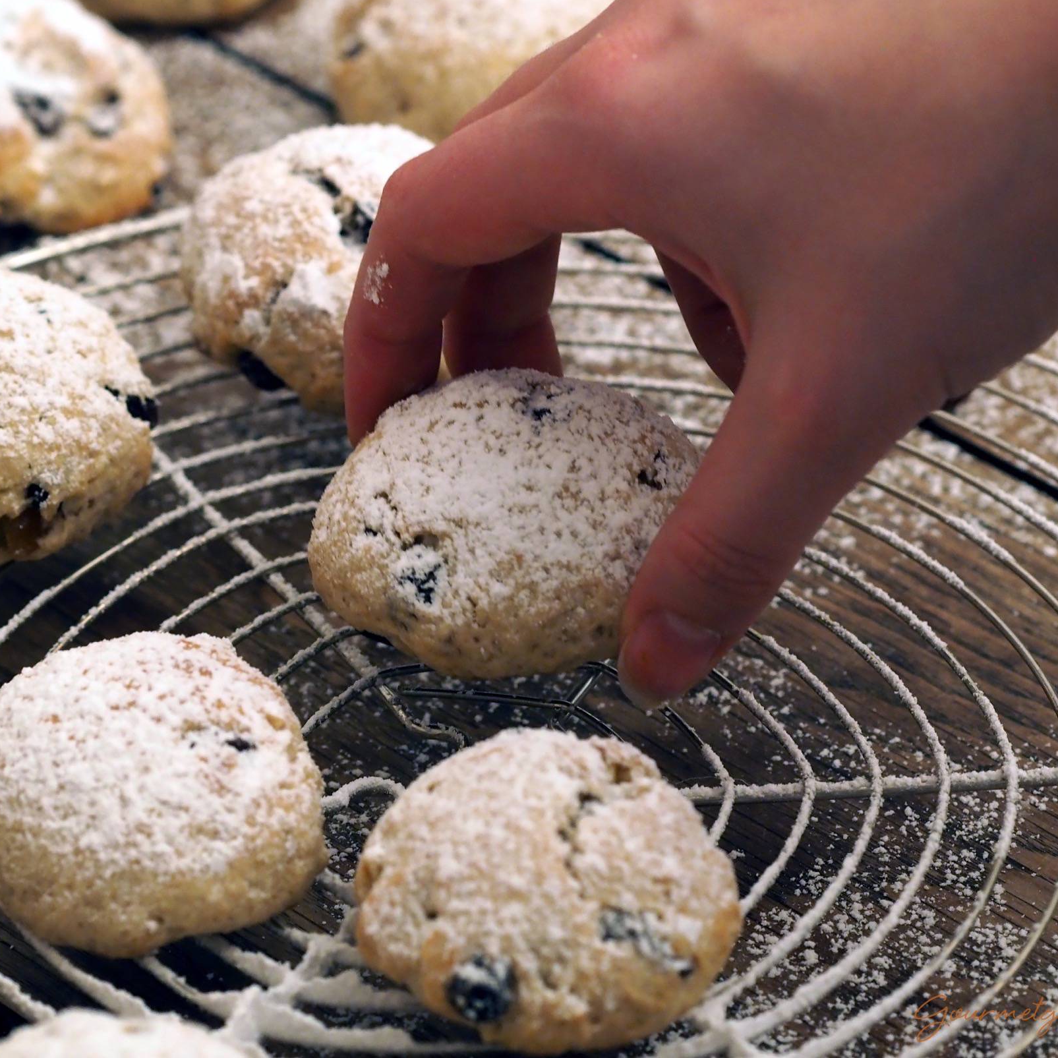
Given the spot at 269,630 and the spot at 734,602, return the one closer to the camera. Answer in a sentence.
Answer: Comparing the spot at 269,630 and the spot at 734,602, the smaller distance from the camera belongs to the spot at 734,602.
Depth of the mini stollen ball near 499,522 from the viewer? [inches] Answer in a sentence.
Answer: The camera sees the mini stollen ball near 499,522 at a depth of 13.3 in.
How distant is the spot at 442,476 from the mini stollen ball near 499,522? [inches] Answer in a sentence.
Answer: The mini stollen ball near 499,522 and the spot at 442,476 sit about 0.5 in from each other.
